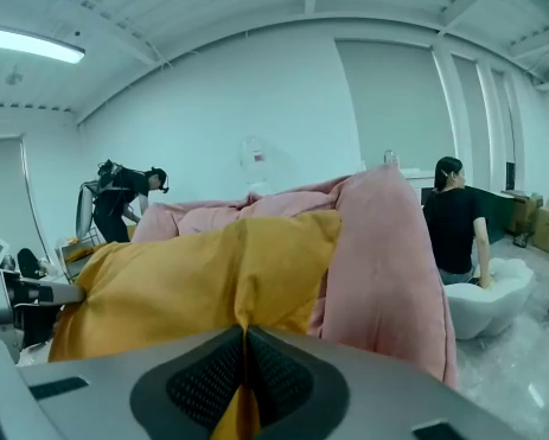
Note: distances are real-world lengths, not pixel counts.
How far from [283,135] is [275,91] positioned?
21.77 inches

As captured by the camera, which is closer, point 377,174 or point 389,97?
point 377,174

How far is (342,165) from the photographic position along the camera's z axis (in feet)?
6.947

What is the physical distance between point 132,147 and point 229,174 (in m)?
1.660

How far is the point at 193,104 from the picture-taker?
1.999m

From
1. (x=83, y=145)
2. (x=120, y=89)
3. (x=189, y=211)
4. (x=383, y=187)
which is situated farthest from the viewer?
(x=83, y=145)

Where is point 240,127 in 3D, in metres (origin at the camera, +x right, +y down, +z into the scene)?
(-0.390, -1.138, 2.062)

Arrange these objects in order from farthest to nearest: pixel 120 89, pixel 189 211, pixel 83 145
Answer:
1. pixel 83 145
2. pixel 120 89
3. pixel 189 211

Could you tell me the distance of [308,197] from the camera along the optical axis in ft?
1.156

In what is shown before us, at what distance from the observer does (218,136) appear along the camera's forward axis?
2.096m

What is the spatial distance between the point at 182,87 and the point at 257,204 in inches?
103.38

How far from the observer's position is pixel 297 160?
6.993 ft

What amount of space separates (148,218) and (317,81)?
2.375 meters

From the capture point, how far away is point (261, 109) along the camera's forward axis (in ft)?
6.578

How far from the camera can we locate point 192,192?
2.280 m

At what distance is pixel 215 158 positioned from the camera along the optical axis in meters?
2.162

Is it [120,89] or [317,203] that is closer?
[317,203]

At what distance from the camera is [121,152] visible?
2.159 m

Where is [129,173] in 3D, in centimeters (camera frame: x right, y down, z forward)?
(-121.4, -42.4, 122.5)

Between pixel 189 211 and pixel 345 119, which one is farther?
pixel 345 119

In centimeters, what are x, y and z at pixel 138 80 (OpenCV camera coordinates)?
(-194.1, -219.9, 188.0)

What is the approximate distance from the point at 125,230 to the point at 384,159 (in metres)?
2.867

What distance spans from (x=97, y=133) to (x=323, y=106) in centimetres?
357.9
